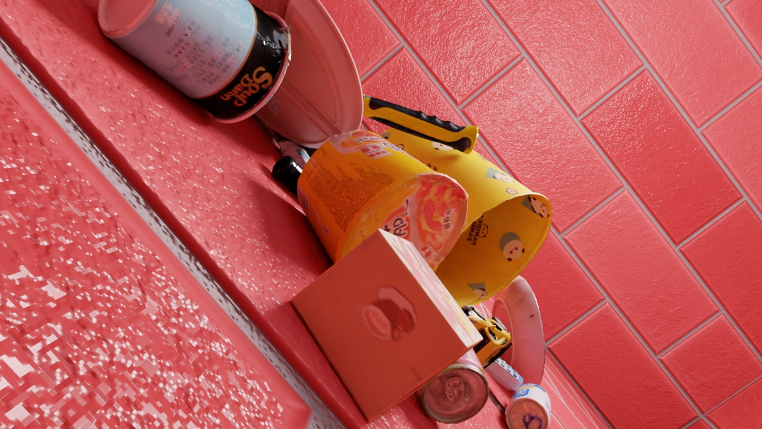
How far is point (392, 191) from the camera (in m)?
0.457
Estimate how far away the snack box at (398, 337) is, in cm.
37.8
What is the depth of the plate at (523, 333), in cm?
91.8
